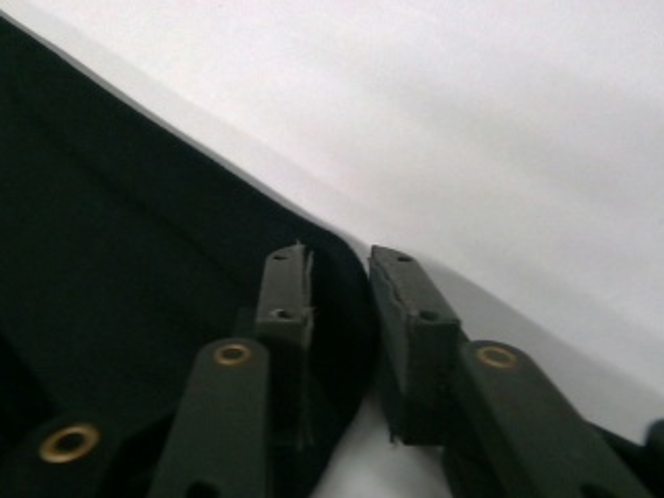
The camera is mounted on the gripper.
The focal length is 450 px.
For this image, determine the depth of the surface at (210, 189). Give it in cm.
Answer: 12.0 centimetres
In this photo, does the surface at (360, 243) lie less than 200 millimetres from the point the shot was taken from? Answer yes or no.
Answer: yes
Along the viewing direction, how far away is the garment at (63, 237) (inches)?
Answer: 5.1 inches
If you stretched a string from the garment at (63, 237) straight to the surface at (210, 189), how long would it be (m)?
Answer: 0.051 metres
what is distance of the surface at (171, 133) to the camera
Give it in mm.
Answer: 145 millimetres
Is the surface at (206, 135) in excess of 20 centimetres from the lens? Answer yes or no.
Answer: no
